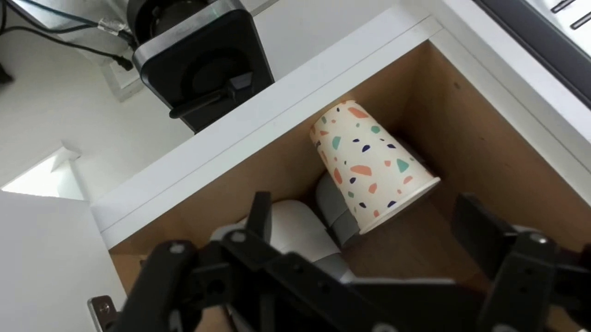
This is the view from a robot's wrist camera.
| point <110, 53> / the cream paper cup at pixel <370, 161> distance | 69 cm |
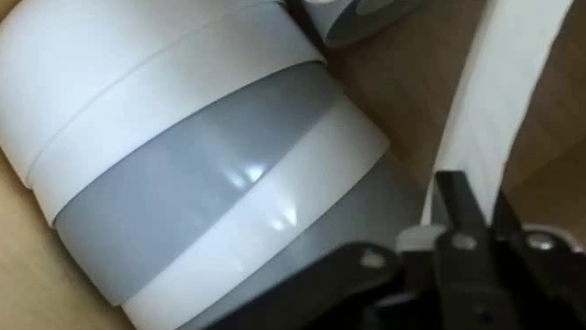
| the tilted white plate at pixel <533, 15> / point <364, 247> distance | 7 cm |
